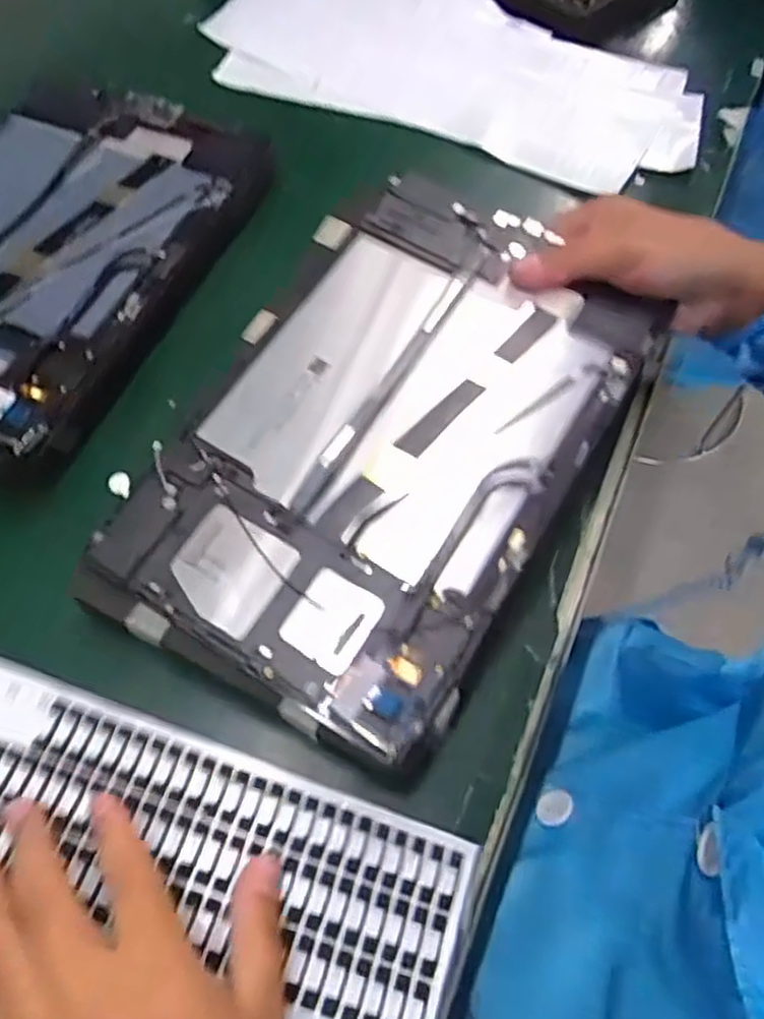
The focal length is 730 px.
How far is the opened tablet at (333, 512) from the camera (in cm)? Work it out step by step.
Edge pixels: (514, 216), (241, 693)
Physical size ~ 23.1 cm
Size in the image = sqrt((514 - 241)**2 + (693 - 216)**2) = 550 px
Depth = focal length * physical size / size in the image = 730 * 23.1 / 550 = 30.7 cm
